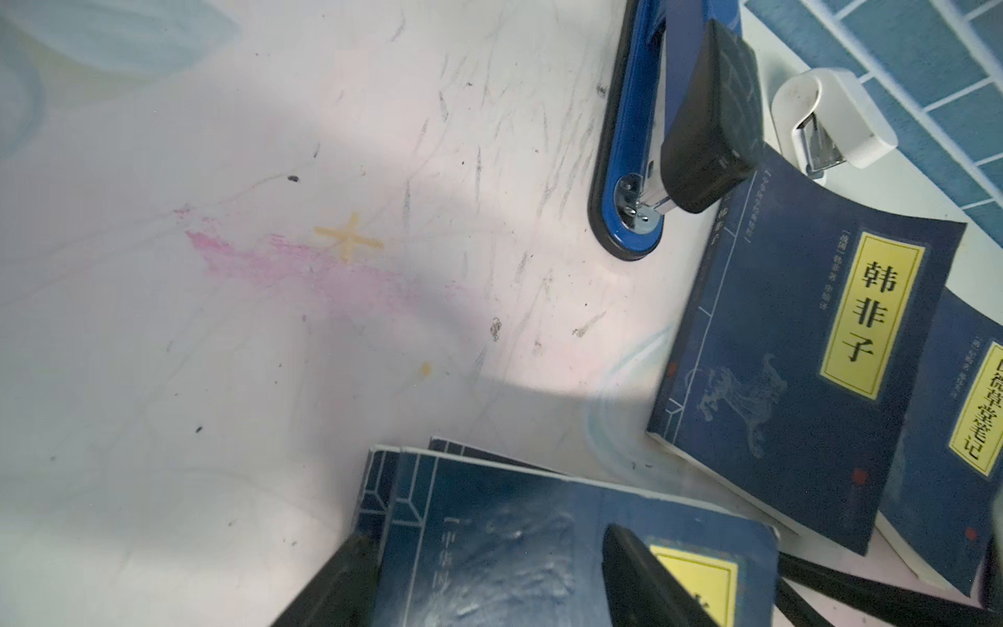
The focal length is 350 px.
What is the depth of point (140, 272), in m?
0.110
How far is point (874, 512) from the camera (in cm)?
18.1
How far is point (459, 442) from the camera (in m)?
0.135
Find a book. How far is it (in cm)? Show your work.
Location: (785, 393)
Opposite edges: (751, 501), (852, 201)
Apparent size = sqrt((852 - 751)**2 + (501 - 201)**2) = 317 px
Physical size ~ 18.3 cm
Depth = focal length * physical size / apparent size = 350 * 18.3 / 317 = 20.2 cm
